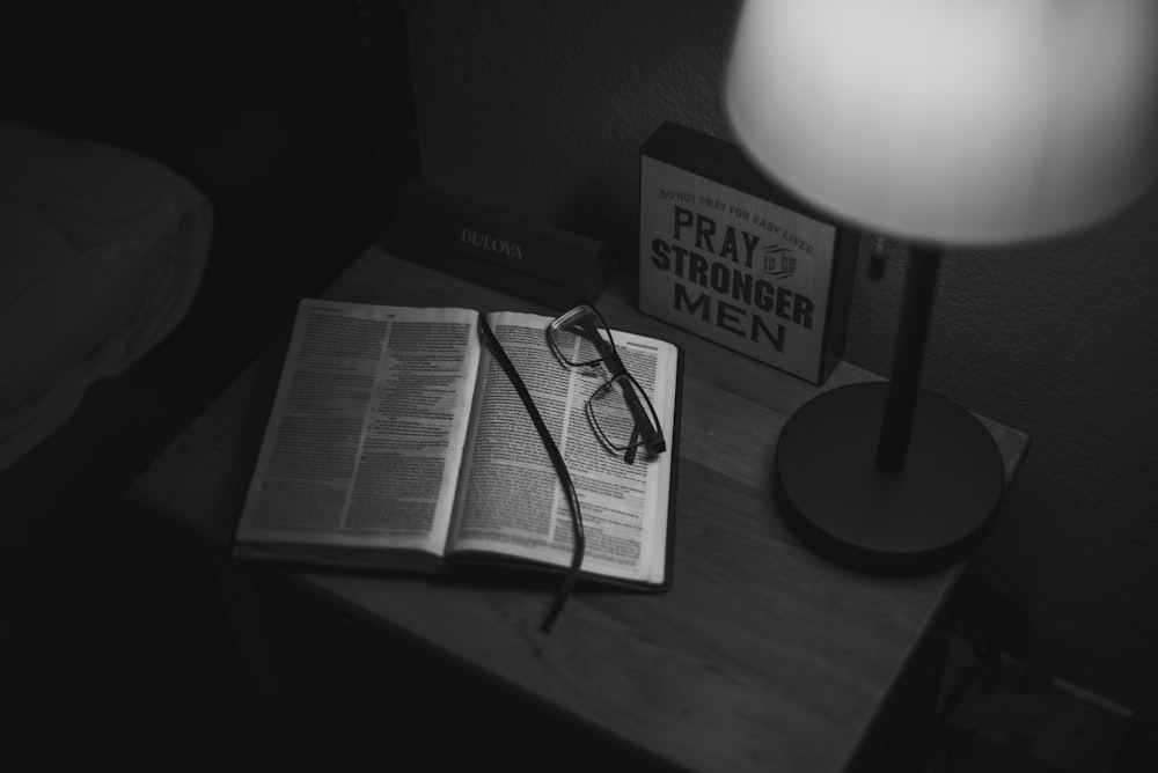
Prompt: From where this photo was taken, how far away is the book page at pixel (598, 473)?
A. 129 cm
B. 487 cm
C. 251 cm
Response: A

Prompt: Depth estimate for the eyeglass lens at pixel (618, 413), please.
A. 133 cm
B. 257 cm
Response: A

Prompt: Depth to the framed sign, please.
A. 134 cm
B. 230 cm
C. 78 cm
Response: A

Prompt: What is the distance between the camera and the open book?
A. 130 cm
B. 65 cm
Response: A

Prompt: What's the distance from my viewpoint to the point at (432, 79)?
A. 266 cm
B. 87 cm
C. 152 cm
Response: C

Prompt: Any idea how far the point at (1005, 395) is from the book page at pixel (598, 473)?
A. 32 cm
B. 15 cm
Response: A

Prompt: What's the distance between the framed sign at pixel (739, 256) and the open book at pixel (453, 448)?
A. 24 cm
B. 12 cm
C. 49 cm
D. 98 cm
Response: A

